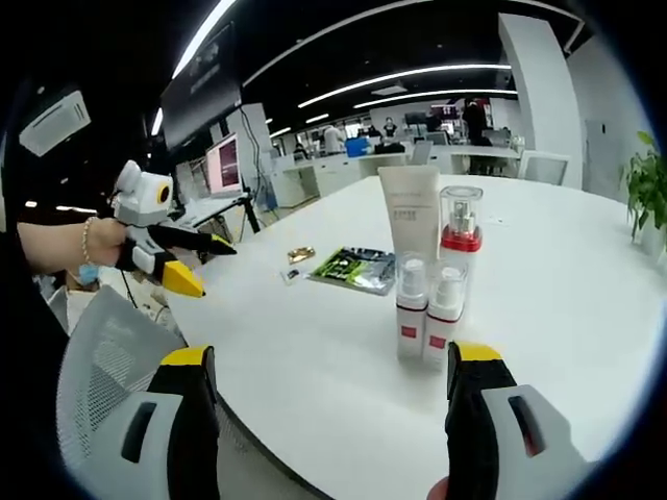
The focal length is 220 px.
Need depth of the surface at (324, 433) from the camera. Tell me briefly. Somewhere near 0.15 metres.
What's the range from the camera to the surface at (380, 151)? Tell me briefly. I'd say 2.55 metres.
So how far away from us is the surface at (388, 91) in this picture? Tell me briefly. Around 3.94 metres.
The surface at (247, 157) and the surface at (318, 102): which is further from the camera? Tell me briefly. The surface at (318, 102) sits farther back.
